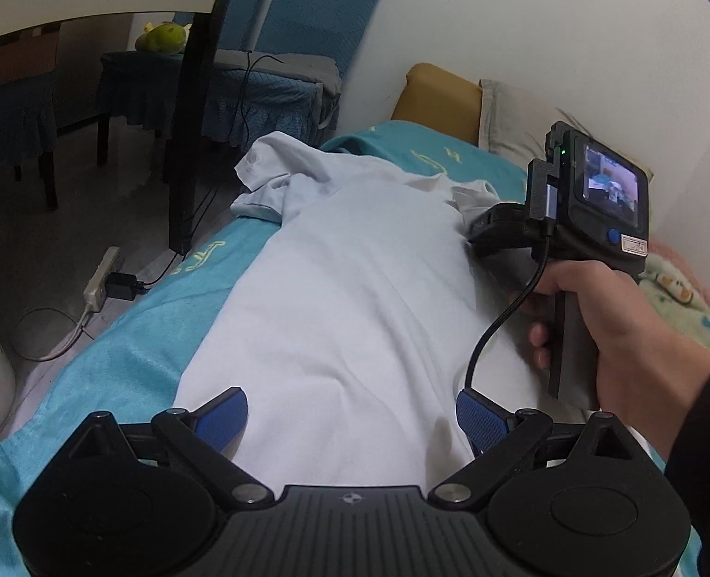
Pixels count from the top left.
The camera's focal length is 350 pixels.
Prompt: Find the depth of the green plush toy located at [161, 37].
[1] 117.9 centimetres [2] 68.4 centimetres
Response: 2

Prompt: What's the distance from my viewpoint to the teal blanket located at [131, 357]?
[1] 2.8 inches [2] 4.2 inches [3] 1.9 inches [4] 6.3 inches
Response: 4

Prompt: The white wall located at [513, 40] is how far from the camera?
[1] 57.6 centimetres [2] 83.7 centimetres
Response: 2

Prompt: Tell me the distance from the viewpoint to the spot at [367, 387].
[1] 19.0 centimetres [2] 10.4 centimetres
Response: 1

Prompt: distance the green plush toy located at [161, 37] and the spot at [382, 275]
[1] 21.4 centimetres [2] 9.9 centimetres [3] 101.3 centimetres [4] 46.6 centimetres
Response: 3

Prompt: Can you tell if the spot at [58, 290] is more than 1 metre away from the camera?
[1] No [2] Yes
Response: 1

